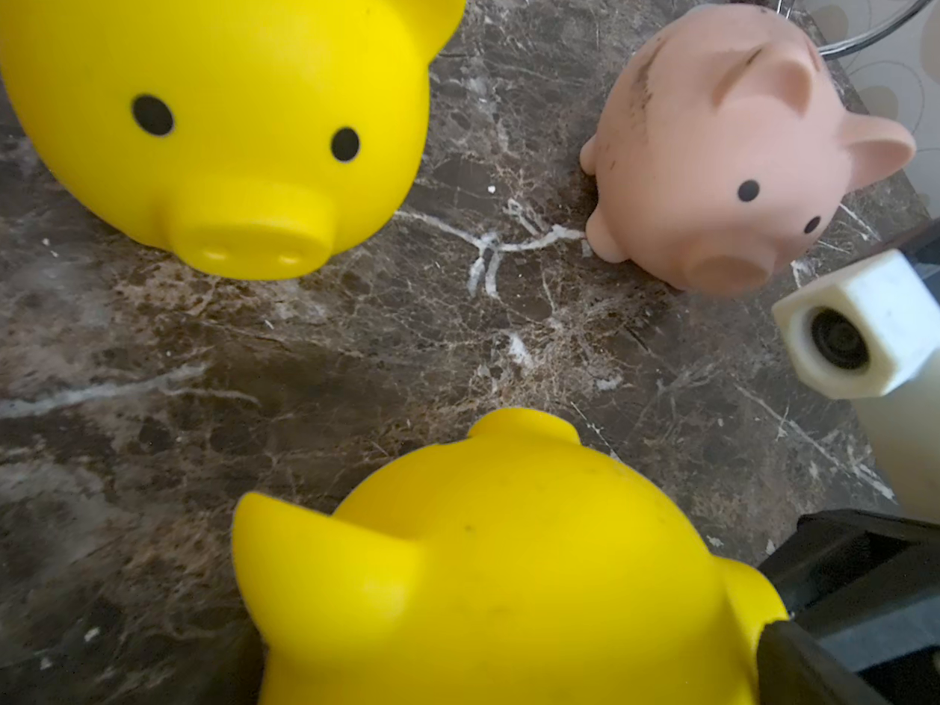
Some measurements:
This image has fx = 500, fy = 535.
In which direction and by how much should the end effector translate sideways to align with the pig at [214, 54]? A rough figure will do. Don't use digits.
Left by six centimetres

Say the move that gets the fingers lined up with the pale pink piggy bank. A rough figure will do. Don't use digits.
Right by eight centimetres; up by seven centimetres

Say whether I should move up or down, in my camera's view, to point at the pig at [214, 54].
Up

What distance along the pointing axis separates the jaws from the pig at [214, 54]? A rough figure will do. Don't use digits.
Five centimetres

